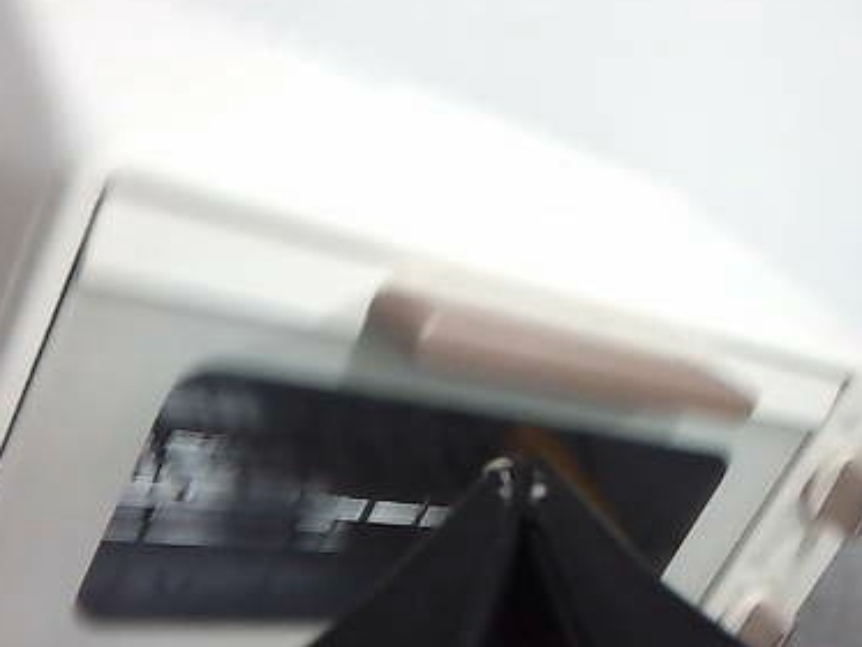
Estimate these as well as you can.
L/R offset to the oven @ (366, 421) from the tips, in cm? Answer: left by 4.6
Robot self-check: advance 30 cm in gripper direction; still short of the oven @ (366, 421)? Answer: No.
